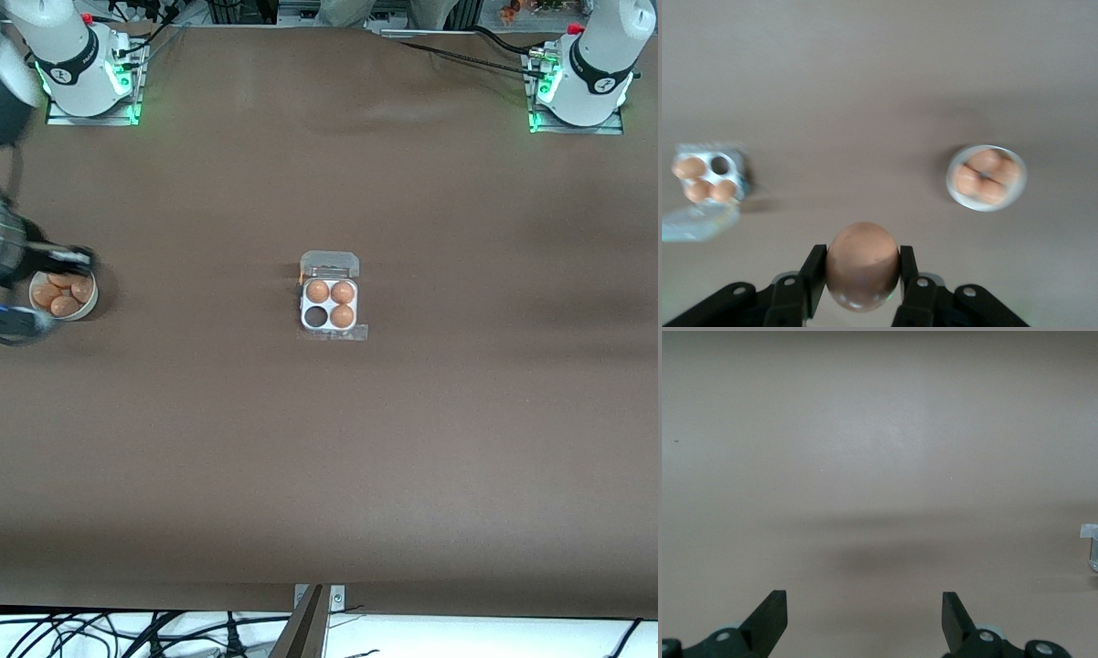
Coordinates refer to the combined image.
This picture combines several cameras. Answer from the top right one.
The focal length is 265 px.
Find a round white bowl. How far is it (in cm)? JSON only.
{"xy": [1002, 200], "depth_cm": 44.8}
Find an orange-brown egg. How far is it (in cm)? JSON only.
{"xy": [862, 275], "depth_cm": 14.0}
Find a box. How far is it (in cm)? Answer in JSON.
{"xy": [708, 174], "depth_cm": 46.1}
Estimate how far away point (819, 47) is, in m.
0.414
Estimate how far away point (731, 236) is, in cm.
56.2
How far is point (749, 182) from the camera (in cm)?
50.9
